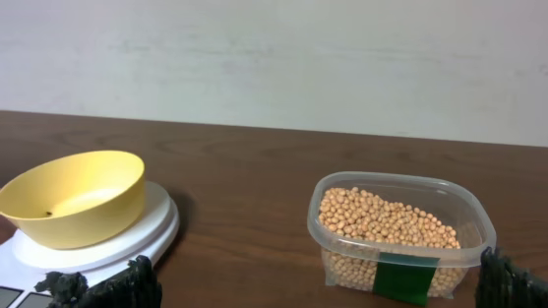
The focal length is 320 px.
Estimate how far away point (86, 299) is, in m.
0.070
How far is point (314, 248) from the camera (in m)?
0.342
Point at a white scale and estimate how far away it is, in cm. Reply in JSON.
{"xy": [30, 260], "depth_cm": 27.9}
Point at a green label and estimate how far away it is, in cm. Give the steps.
Location: (400, 280)
Endpoints: (377, 270), (430, 282)
Apparent size = √((430 - 377)² + (282 - 270)²) = 54 px
True size ≈ 4.5 cm
Depth = focal length × true size / apparent size = 320 × 4.5 / 54 = 26.7 cm
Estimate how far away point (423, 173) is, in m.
0.479
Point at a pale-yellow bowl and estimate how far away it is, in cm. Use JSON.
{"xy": [73, 201], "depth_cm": 32.3}
